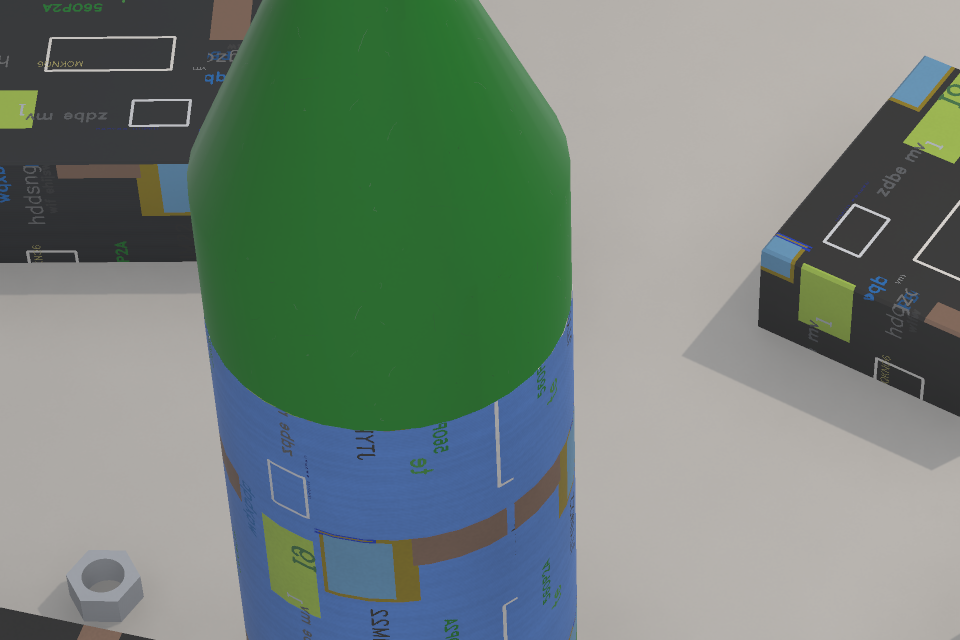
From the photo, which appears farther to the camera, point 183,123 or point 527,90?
point 183,123

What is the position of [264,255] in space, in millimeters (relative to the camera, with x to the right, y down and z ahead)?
(-41, -12, 631)

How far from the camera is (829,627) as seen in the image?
0.806 metres

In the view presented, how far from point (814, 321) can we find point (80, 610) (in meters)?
0.204

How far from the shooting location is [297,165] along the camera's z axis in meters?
0.620

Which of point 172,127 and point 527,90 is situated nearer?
point 527,90

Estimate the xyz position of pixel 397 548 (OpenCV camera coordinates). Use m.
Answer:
(-0.017, 0.047, 0.681)

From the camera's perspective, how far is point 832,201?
0.863 m

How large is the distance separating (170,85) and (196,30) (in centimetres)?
2.3

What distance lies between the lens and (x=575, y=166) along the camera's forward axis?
0.919 meters

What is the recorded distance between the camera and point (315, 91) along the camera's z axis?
0.613 m

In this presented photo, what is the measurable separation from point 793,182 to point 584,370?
0.091m

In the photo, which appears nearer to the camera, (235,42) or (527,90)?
(527,90)

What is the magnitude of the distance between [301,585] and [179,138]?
20.9 cm

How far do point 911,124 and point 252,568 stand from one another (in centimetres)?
25.8

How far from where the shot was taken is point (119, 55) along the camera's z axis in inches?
35.36

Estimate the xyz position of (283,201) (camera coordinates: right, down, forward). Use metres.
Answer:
(-0.037, -0.022, 0.624)

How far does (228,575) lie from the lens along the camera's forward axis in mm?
822

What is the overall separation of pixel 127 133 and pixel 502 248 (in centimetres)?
26.6

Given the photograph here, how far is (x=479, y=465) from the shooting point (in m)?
0.669

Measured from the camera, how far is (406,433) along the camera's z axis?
0.655 meters
